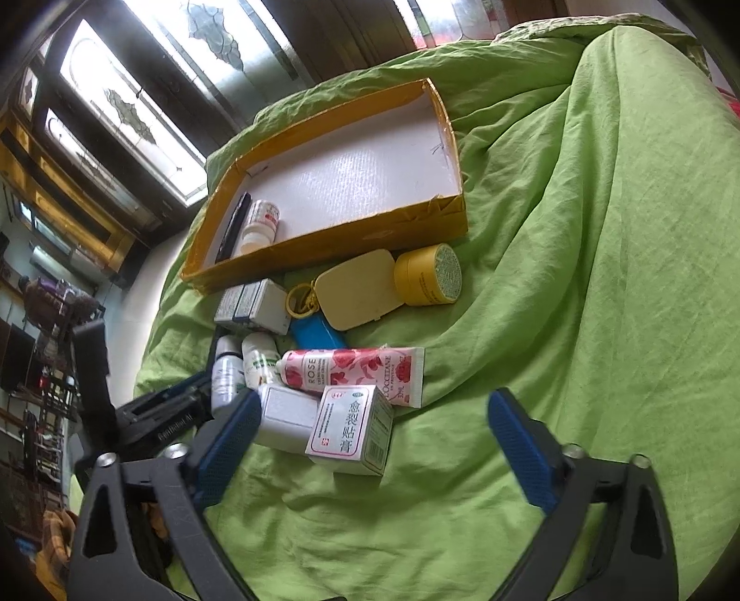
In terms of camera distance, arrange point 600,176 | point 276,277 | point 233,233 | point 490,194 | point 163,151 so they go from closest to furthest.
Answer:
1. point 600,176
2. point 490,194
3. point 276,277
4. point 233,233
5. point 163,151

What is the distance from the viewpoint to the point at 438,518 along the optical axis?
0.452 ft

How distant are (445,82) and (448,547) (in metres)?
0.446

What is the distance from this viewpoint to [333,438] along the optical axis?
0.140m

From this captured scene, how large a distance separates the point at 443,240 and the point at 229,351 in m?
0.202

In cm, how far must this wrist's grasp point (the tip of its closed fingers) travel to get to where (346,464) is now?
4.7

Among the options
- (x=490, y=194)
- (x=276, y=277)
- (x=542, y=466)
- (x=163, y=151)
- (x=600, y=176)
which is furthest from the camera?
(x=163, y=151)

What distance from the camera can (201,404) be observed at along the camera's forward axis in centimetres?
17.6

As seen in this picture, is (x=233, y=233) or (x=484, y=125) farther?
(x=233, y=233)

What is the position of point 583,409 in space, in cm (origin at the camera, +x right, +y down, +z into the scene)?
(11.4, 5.2, 11.5)

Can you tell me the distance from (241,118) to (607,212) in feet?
4.734

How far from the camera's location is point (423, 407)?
171 millimetres

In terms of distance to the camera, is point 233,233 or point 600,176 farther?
point 233,233

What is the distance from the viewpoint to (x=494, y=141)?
0.765 ft

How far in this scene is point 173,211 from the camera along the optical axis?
163.6cm

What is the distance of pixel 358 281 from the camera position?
0.666ft

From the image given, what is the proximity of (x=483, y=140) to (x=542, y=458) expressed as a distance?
28.4 cm

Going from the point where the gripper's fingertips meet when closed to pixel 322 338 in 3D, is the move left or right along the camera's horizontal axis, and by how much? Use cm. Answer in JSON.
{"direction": "left", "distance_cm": 3.9}

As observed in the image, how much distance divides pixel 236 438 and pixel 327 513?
10.7 centimetres

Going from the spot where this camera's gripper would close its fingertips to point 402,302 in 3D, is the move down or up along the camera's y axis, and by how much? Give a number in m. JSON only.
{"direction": "up", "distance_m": 0.044}

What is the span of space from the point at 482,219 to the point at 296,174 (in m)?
0.247

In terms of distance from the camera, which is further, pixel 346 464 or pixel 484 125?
pixel 484 125

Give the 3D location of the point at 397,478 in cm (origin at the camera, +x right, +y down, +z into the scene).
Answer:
(1.5, 9.7, 14.7)

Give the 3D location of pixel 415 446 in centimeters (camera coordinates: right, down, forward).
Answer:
(2.6, 8.0, 15.6)

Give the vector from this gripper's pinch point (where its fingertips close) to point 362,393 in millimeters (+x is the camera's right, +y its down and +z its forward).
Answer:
(-7, 8, 25)

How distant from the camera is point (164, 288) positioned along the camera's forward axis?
35.6cm

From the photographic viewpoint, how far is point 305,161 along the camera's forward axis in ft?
1.105
